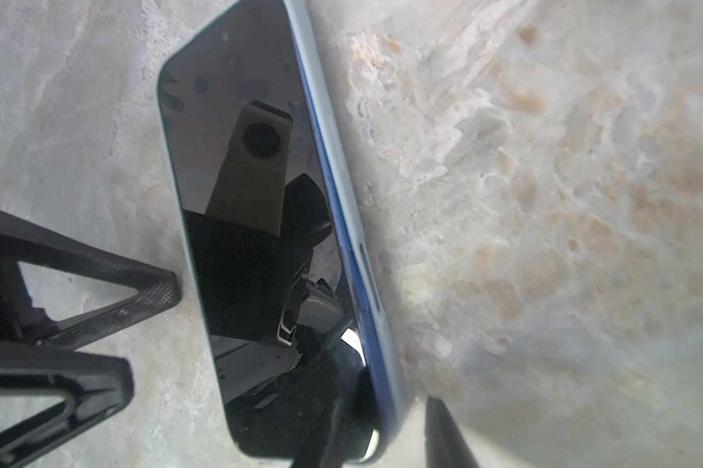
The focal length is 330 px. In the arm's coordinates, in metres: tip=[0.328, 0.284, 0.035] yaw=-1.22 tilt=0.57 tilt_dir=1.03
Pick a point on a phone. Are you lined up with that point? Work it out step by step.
Phone: pixel (301, 345)
Spot straight below the gripper: (388, 406)
Offset right in the image: about -0.032 m
Offset up in the image: about 0.013 m
Image right, in the arm's axes = (cos(yaw), sin(yaw)) = (cos(-1.22), sin(-1.22)) = (0.344, -0.939)
Image up, in the arm's axes = (-sin(yaw), cos(yaw)) = (0.939, 0.344)
Move = offset right * image right + offset up * image up = -0.032 * (0.344, -0.939) + 0.013 * (0.939, 0.344) = (0.001, 0.035) m
Target = tip + move = (0.328, 0.284) + (0.001, 0.035) = (0.329, 0.319) m
Distance to move = sqrt(0.001^2 + 0.035^2) = 0.035 m
Lined up (within 0.02 m)? 0.035 >= 0.02, so no
